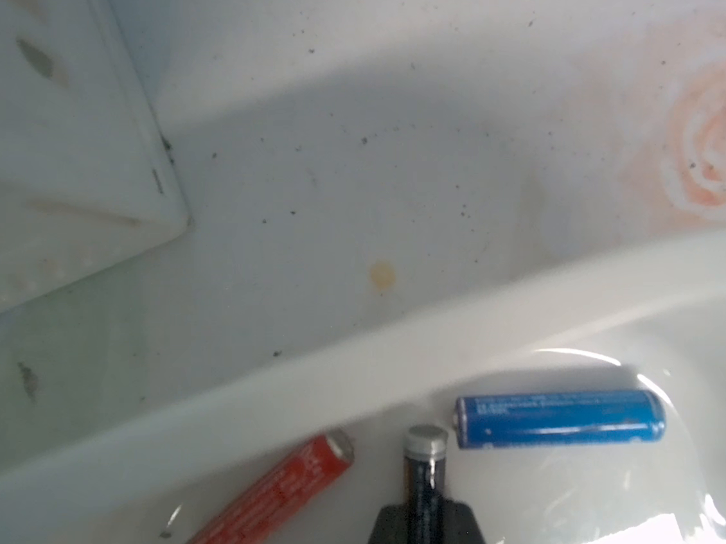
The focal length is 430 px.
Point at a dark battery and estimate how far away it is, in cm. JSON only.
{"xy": [424, 476], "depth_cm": 8.8}
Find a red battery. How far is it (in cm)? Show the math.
Location: (263, 511)
Opposite edges: (244, 490), (277, 529)
Size in pixels = sqrt((277 - 244)**2 + (529 - 490)**2) = 51 px
Real size ~ 1.0 cm
Depth = focal length * real size / size in pixels = 430 * 1.0 / 51 = 8.4 cm
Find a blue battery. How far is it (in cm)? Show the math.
Location: (558, 417)
Opposite edges: (455, 423), (664, 414)
Size in pixels = sqrt((664 - 455)**2 + (423 - 414)**2) = 209 px
Real size ~ 4.3 cm
Depth = focal length * real size / size in pixels = 430 * 4.3 / 209 = 8.8 cm
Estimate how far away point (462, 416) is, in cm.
9.0
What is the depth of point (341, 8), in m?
0.095
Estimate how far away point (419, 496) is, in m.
0.087
